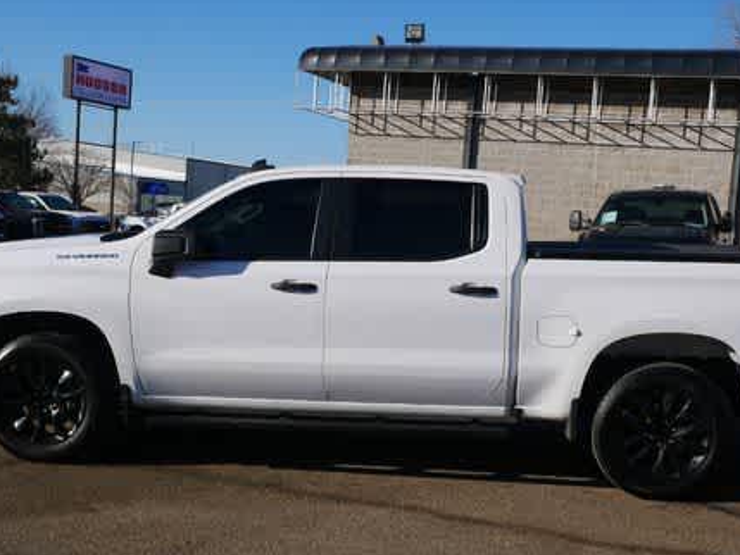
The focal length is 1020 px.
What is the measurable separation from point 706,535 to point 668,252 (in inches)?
63.7

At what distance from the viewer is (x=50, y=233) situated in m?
30.7

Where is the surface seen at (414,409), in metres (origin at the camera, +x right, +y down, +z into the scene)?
(0.26, 0.77, 5.93)

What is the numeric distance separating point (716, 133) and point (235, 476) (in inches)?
950

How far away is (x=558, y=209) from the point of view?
93.9ft

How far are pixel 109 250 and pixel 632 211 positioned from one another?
33.7 feet

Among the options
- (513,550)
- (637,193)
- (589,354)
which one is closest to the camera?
(513,550)

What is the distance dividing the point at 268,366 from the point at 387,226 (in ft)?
3.59

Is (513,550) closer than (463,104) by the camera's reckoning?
Yes

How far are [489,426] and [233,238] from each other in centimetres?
189

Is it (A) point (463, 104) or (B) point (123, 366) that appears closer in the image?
(B) point (123, 366)

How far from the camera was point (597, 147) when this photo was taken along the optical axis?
92.5 ft

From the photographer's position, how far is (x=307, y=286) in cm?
594

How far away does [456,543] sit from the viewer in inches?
193

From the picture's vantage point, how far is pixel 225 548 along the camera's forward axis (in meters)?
4.73

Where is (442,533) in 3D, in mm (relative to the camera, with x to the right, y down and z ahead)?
(365, 1291, 5069)

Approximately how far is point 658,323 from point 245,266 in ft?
7.91

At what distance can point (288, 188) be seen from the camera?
623 cm

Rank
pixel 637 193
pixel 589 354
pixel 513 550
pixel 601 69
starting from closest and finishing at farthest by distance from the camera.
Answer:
1. pixel 513 550
2. pixel 589 354
3. pixel 637 193
4. pixel 601 69

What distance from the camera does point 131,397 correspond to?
20.2ft

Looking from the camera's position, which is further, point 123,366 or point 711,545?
point 123,366

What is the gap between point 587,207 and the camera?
93.2 ft

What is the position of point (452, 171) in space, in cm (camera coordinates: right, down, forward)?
(50, -64, 619)
